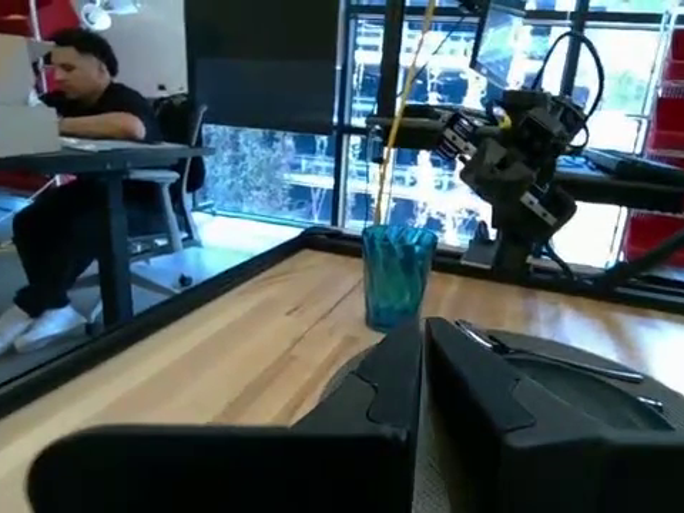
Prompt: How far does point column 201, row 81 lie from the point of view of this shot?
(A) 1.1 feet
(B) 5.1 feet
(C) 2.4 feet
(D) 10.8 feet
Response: (D)

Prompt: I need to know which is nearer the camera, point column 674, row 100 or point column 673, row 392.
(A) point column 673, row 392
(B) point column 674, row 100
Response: (A)

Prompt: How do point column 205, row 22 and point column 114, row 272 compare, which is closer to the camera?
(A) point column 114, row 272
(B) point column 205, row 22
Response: (A)

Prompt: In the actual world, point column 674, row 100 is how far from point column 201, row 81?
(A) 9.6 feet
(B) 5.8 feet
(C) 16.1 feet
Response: (A)

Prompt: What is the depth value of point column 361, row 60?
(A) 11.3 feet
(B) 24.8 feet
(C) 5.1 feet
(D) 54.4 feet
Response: (A)

